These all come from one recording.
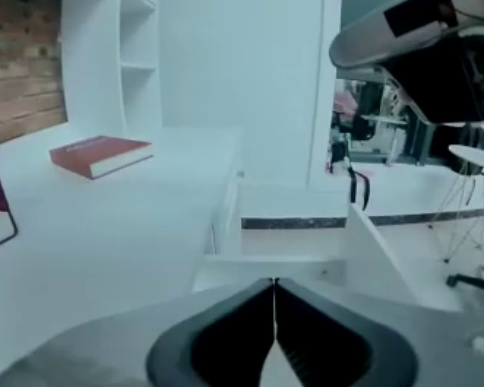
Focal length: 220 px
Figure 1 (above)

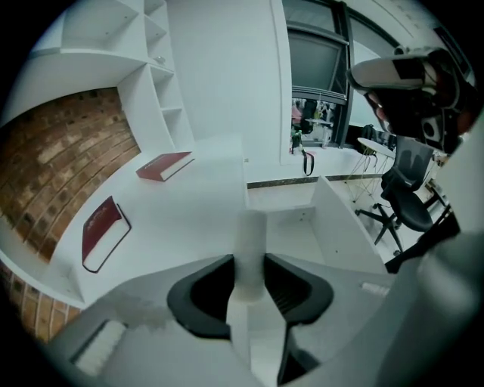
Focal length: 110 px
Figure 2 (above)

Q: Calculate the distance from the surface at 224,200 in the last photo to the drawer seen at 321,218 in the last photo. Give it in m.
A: About 0.304 meters, straight-line.
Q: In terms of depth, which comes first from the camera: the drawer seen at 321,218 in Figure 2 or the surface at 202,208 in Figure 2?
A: The surface at 202,208 in Figure 2, it seems.
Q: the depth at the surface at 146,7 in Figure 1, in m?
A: Somewhere near 0.643 meters.
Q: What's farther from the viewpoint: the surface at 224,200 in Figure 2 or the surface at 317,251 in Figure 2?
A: The surface at 317,251 in Figure 2 sits farther back.
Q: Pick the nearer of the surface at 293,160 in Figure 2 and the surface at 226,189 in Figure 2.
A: Looks like the surface at 226,189 in Figure 2.
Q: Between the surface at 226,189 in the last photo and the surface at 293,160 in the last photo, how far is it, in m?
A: approx 1.197 meters
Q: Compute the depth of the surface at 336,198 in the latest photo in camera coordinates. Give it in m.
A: The depth is 0.244 meters.
